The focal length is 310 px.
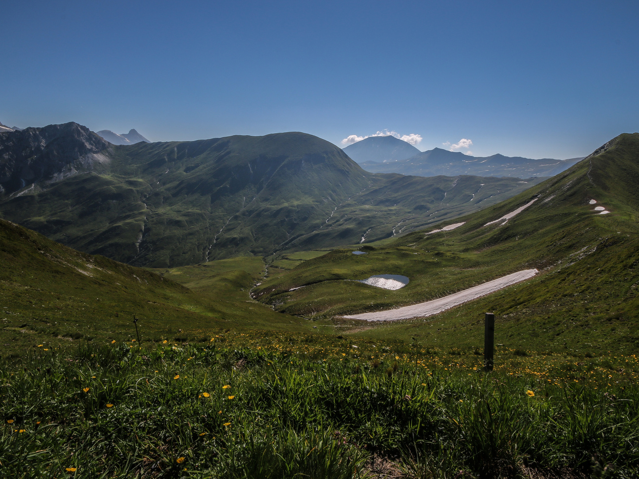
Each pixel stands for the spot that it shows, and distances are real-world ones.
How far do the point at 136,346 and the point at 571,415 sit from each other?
449 inches

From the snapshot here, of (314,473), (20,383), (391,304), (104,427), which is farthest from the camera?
(391,304)

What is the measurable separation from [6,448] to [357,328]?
55831 mm

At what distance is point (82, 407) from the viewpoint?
16.3ft

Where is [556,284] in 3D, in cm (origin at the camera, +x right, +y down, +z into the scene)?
(3210, 622, 4079)

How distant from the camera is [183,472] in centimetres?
388

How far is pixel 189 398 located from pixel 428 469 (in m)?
3.84

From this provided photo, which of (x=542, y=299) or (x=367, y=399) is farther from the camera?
(x=542, y=299)

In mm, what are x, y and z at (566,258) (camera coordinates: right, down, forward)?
(51002, 3993, 62209)

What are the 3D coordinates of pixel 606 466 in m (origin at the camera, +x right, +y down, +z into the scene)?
(3.57, 2.83, 3.74)

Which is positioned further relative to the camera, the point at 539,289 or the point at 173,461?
the point at 539,289

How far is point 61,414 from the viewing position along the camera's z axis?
4830 millimetres

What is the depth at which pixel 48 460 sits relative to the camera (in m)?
3.58

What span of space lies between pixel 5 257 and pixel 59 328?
24.3m

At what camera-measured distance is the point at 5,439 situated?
3.56 m

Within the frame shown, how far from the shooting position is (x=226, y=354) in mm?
10325

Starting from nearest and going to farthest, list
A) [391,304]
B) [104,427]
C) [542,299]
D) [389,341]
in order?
[104,427]
[389,341]
[542,299]
[391,304]

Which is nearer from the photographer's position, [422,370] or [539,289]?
[422,370]

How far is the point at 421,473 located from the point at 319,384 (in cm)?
228

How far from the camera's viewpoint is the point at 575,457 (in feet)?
14.0

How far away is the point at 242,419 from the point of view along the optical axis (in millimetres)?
4680

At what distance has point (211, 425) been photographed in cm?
462

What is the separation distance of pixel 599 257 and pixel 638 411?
52.7 metres
